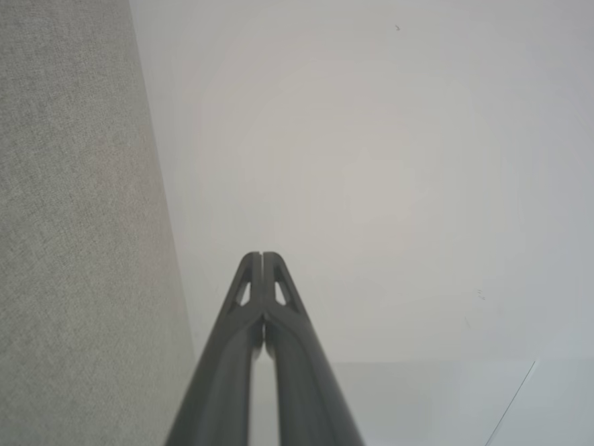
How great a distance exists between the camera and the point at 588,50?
1.387 feet

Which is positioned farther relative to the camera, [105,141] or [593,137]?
[593,137]

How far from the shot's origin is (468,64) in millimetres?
454

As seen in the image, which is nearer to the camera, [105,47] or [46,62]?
[46,62]

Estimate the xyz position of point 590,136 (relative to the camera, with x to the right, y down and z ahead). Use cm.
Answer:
(43.6, -12.9, 50.3)

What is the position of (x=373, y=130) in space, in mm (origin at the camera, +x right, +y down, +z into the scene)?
(124, -152, 537)

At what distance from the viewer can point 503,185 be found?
0.56 metres

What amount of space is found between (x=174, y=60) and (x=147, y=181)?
0.27m

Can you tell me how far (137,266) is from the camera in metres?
0.30

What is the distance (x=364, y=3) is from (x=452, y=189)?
1.075ft

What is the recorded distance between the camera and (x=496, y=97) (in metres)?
0.47

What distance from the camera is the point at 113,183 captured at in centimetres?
25.6

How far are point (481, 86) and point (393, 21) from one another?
6.09 inches

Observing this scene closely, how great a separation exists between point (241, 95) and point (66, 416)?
45.8 centimetres

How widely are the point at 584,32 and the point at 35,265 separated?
62.1cm

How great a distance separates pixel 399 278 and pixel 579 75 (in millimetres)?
430

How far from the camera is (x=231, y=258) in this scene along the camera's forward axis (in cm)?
69.7

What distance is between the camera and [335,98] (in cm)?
51.2

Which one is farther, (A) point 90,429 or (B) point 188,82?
(B) point 188,82

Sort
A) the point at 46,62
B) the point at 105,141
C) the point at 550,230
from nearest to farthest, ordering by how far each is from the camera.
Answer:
the point at 46,62
the point at 105,141
the point at 550,230

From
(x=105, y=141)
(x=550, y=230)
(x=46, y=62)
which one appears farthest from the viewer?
(x=550, y=230)

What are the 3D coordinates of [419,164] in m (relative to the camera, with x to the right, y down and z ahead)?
(0.203, -0.098, 0.558)

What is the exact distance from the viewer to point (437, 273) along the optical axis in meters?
0.68
